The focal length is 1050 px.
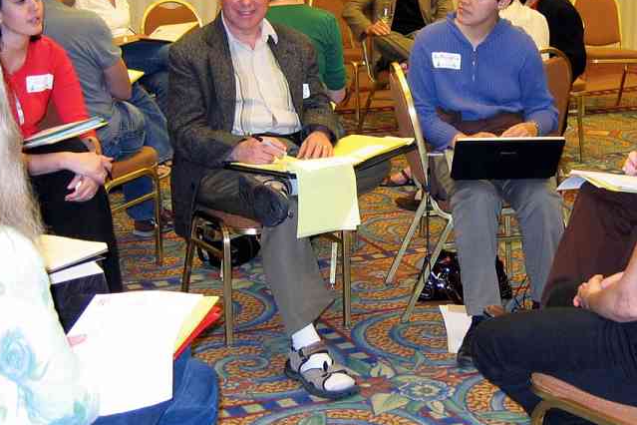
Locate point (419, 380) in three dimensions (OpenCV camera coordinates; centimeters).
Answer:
(33, 55, 347)

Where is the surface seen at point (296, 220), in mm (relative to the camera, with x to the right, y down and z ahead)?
(-72, 28, 3532)

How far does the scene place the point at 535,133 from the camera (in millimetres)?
3804

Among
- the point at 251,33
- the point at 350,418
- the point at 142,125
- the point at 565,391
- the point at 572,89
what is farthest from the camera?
the point at 572,89

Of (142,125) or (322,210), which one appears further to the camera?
(142,125)

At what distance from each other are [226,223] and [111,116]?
0.98 meters

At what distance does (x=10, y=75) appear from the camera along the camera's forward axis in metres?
3.60

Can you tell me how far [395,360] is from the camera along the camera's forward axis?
11.9ft

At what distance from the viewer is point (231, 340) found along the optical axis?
3787 mm

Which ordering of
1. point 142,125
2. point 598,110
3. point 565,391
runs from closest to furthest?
1. point 565,391
2. point 142,125
3. point 598,110

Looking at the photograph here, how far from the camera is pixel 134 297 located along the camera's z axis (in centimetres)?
207

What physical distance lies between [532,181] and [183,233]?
1.26 metres

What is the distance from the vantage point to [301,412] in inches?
129

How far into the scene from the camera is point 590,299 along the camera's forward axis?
7.68ft

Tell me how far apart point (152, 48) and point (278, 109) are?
1790 mm

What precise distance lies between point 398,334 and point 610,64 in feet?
17.5

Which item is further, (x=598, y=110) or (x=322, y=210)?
(x=598, y=110)

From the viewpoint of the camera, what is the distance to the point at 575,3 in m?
7.54

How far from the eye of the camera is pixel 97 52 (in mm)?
4283

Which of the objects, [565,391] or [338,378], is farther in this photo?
[338,378]

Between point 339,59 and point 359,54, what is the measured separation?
2.56 meters

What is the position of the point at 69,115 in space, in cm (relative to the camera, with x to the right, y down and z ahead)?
(-87, -34, 377)

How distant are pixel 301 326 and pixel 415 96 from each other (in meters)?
1.01
